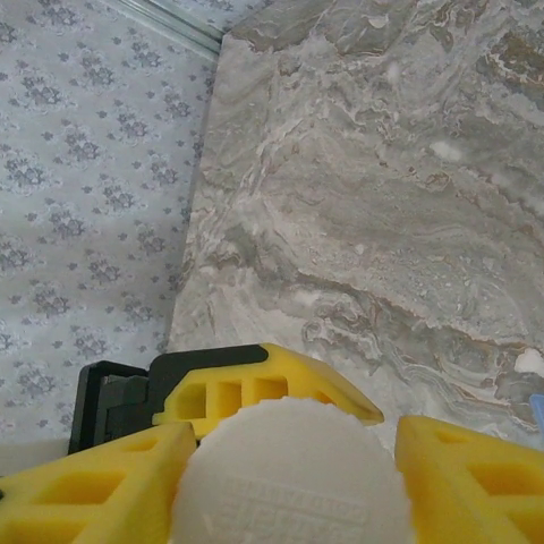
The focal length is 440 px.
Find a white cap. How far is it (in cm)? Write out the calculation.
Pixel: (288, 470)
Edge pixels: (185, 470), (396, 470)
Apparent size = 396 - 185 = 211 px
Real size ≈ 3.6 cm
Depth = focal length × real size / apparent size = 440 × 3.6 / 211 = 7.5 cm
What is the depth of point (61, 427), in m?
0.654
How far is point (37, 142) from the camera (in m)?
0.610
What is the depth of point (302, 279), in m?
0.476
